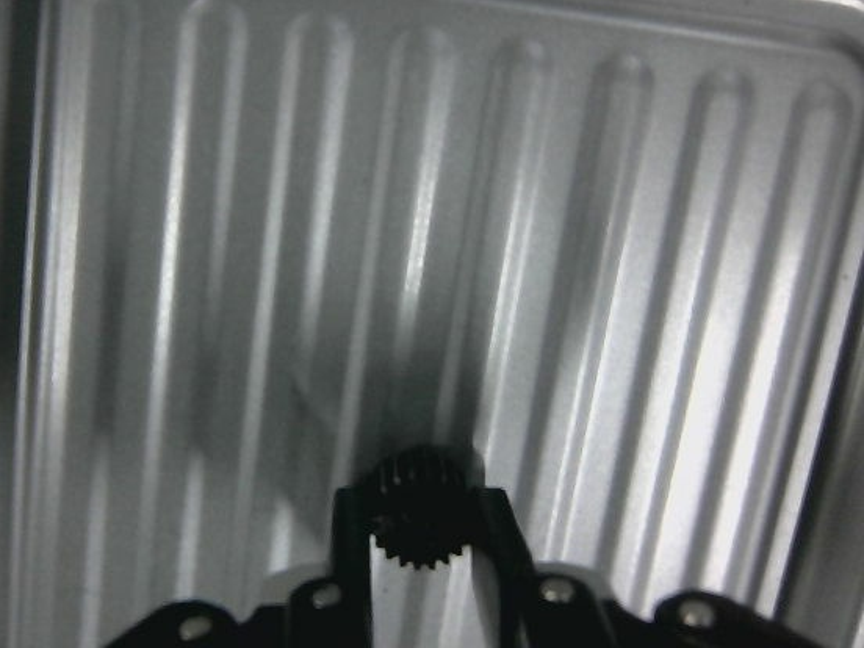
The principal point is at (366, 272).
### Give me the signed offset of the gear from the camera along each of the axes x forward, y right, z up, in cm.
(14.6, 1.0, -4.3)

